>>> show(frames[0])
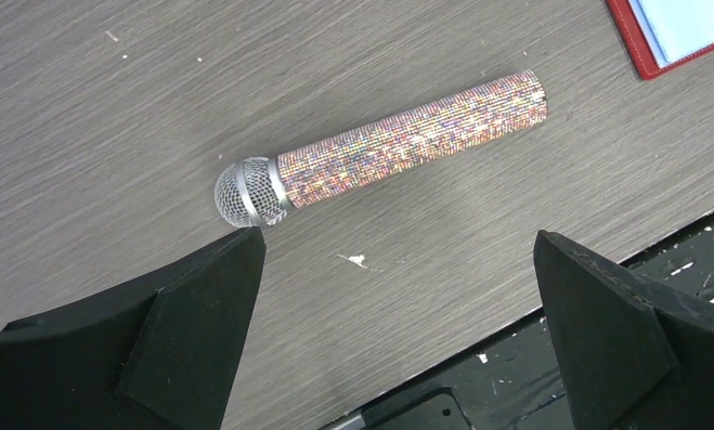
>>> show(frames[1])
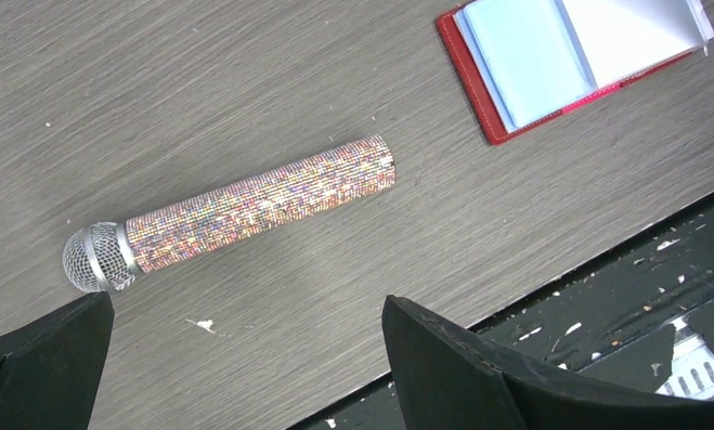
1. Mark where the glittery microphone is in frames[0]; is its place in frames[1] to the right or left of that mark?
Left
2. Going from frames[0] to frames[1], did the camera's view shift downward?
No
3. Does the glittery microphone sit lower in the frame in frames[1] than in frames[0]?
Yes
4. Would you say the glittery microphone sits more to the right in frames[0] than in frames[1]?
Yes
